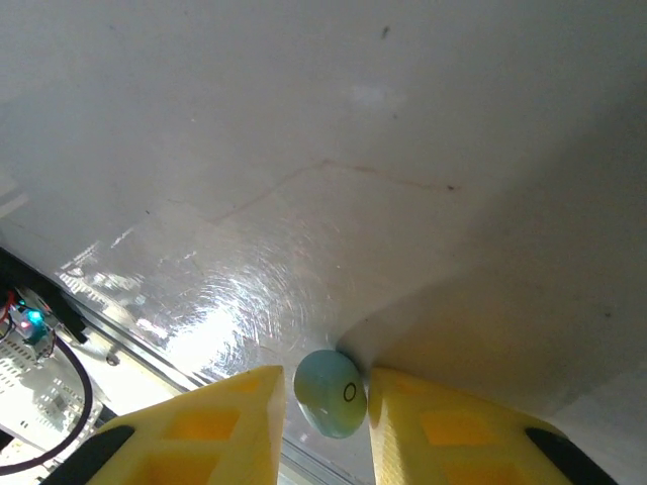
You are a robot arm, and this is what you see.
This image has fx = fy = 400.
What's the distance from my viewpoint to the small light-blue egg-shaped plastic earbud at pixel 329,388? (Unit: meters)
0.086 meters or so.

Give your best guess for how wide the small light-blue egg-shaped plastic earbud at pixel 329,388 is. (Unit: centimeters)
About 1.5 centimeters.

